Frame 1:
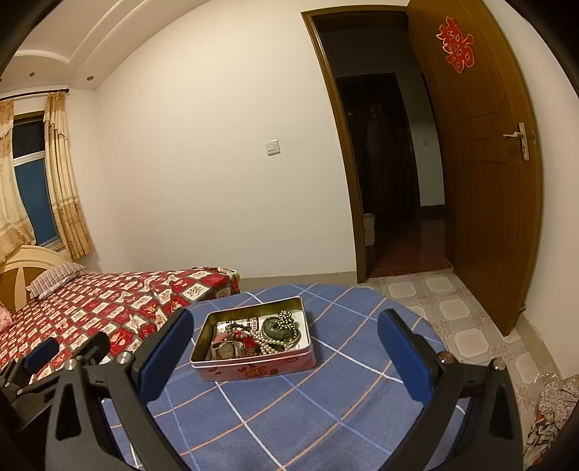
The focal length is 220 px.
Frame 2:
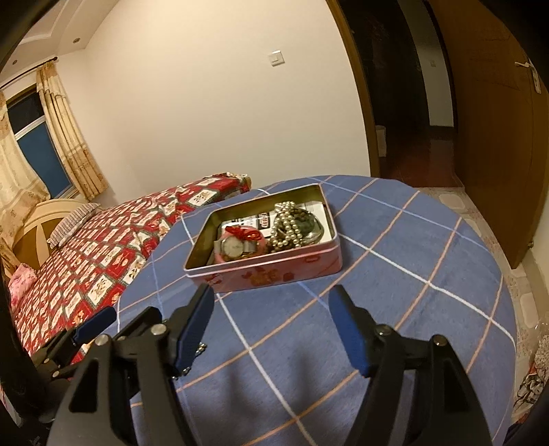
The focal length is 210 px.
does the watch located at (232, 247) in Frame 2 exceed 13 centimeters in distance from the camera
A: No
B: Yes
B
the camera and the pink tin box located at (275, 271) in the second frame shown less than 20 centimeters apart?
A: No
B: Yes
A
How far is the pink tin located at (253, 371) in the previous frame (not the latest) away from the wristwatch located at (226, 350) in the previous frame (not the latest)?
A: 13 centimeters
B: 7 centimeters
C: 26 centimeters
B
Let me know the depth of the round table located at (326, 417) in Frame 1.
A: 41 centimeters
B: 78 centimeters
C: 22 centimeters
C
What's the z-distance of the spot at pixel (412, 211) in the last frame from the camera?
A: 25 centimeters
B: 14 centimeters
A
